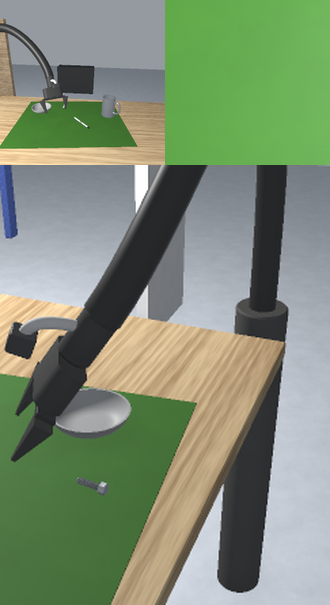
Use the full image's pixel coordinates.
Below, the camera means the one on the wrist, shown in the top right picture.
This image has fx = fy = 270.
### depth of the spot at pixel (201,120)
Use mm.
Roughly 156 millimeters

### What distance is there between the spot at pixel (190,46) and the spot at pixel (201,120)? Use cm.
Roughly 5.2 centimeters

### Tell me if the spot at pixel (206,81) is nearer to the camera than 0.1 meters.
No

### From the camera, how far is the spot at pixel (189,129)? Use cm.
Roughly 15.4 centimeters

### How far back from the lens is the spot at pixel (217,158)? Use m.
Roughly 0.146 meters

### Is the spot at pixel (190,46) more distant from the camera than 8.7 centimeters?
Yes

